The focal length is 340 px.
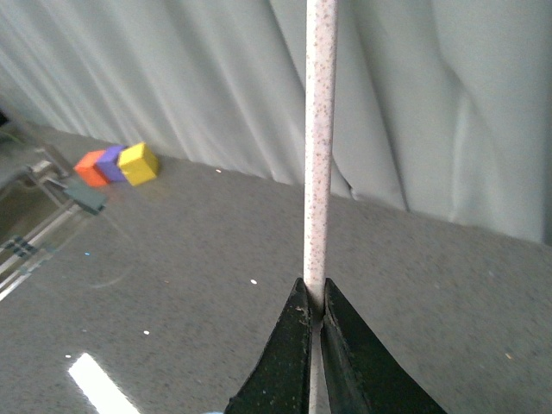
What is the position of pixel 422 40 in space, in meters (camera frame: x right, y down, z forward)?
(0.133, -0.156, 0.310)

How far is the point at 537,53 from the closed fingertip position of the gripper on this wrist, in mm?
269

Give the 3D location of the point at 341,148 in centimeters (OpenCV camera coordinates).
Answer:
(7.9, -7.6, 42.0)

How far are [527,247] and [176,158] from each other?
26.62 inches

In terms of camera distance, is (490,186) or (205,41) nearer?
(490,186)

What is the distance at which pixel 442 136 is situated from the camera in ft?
1.223

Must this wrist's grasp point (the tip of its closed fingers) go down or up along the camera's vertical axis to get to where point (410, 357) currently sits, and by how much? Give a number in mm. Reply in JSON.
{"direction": "down", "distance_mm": 123}

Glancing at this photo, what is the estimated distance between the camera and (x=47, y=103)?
102.6cm

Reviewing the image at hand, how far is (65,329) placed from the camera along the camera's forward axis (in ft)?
1.718

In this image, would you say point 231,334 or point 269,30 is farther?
point 231,334

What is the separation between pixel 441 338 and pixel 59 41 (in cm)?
84.8

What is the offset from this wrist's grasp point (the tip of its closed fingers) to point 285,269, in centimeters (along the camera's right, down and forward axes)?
(0.5, 5.7, 37.0)

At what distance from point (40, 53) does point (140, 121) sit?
0.304m

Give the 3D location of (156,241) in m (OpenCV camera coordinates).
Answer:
(-0.211, 0.054, 0.604)

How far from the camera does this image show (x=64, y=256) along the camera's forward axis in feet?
2.181

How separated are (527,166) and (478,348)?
0.180 m

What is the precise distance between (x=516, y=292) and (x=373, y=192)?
0.200 meters

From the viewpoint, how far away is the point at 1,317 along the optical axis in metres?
0.594

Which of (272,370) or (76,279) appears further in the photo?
(76,279)

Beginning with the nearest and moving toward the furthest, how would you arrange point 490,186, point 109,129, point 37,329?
point 490,186 < point 37,329 < point 109,129

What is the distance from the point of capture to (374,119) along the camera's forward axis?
14.89 inches

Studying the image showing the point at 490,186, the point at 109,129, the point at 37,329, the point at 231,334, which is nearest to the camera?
the point at 490,186

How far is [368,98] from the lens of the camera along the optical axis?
35.9 centimetres

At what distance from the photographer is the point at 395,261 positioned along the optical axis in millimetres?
421

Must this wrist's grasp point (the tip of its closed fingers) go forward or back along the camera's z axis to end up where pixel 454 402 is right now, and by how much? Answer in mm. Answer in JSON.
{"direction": "forward", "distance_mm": 200}

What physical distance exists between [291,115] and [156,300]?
0.333m

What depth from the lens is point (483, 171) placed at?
1.179 ft
